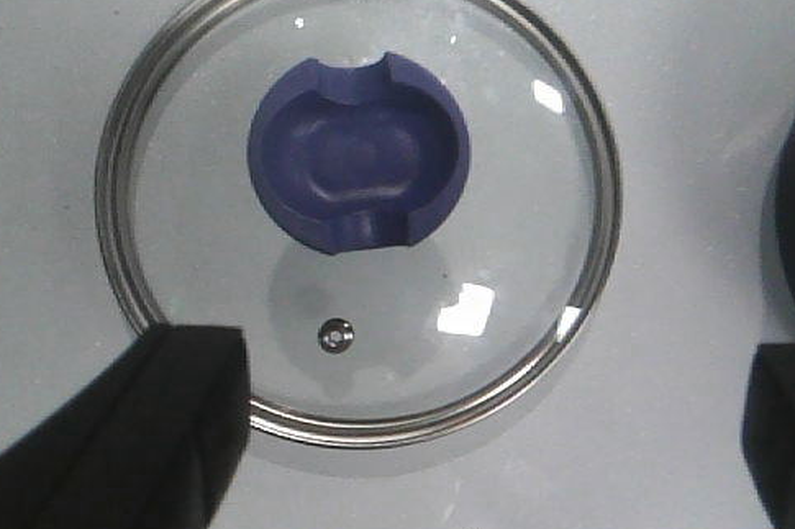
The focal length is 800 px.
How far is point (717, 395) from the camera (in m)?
0.280
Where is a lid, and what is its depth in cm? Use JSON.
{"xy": [261, 125], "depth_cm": 22.2}
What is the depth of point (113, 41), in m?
0.283
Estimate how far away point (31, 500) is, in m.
0.074
